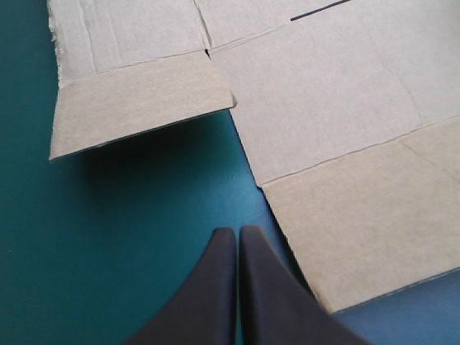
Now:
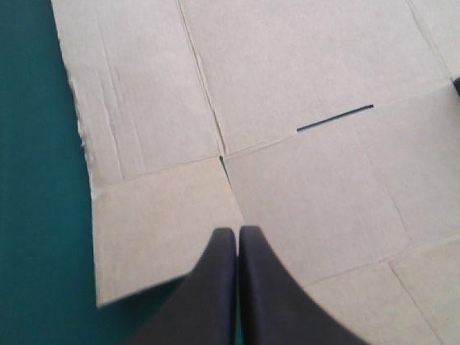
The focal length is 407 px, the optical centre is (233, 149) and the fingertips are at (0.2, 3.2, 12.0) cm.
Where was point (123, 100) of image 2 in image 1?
out of view
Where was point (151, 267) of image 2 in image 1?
[117, 126]
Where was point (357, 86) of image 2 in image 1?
out of view
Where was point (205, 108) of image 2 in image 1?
[189, 5]
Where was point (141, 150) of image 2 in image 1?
[117, 44]
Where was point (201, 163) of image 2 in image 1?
[184, 56]
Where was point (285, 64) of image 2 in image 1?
out of view
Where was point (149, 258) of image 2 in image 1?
[117, 120]
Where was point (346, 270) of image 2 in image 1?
[349, 152]
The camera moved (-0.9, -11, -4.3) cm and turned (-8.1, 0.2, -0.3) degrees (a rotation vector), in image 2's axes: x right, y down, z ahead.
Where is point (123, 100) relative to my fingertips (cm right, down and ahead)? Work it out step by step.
Same point in image 1: out of view, so can't triangulate
Depth by eye: about 32.0 cm
Right of the camera = (x - centre x) * depth / focal length = (123 - 233) * 32.0 / 407 = -8.6 cm
Down from the camera = (y - centre y) * depth / focal length = (100 - 149) * 32.0 / 407 = -3.9 cm
Offset = (right, down, depth) - fingertips = (-8.6, -3.9, 32.0) - (0.2, 3.2, 12.0) = (-8.8, -7.1, 20.0) cm
Between the fingers? no
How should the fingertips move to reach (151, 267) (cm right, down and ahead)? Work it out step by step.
Same point in image 1: (117, 126)
Lens distortion: small
Corrected for the turn = (117, 126) rotated by (8.1, -0.2, 0.3) degrees = (114, 67)
Parallax in y = 67 - 267 = -200 px
Pixels from centre = 67 - 149 = -82 px
Depth = (focal length * move down - pixels from centre * move ahead) / parallax = (407 * (-11) - (-82) * (-4.3)) / (-200) = (-4477 - 352.6) / (-200) = -4829.6 / (-200) = 24.1 cm
Right of the camera = (x - centre x) * depth / focal length = (151 - 233) * 24.1 / 407 = -4.9 cm
Down from the camera = (y - centre y) * depth / focal length = (267 - 149) * 24.1 / 407 = 7.0 cm
Offset = (right, down, depth) - fingertips = (-4.9, 7.0, 24.1) - (0.2, 3.2, 12.0) = (-5.1, 3.8, 12.1) cm
Between the fingers? no
